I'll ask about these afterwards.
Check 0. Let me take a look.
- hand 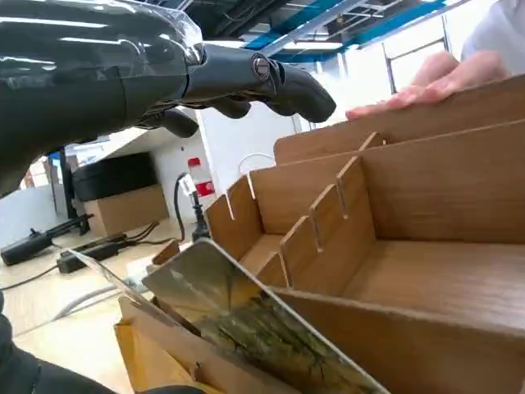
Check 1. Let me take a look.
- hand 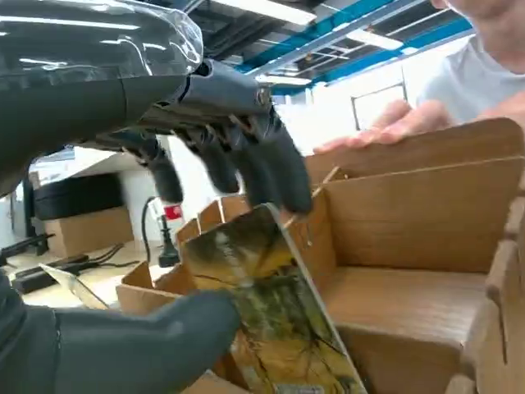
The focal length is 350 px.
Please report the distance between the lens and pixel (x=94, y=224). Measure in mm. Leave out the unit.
1004

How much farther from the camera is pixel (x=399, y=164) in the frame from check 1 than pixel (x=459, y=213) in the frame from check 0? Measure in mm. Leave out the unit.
36

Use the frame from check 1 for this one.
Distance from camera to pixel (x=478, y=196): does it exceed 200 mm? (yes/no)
no

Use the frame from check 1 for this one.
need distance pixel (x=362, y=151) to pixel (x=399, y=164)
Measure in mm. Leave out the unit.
24

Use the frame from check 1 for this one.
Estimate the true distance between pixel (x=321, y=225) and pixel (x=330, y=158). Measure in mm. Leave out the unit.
50

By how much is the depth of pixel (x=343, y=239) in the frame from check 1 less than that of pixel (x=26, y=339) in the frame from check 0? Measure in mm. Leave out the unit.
126

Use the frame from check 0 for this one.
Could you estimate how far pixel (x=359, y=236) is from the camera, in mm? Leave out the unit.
194

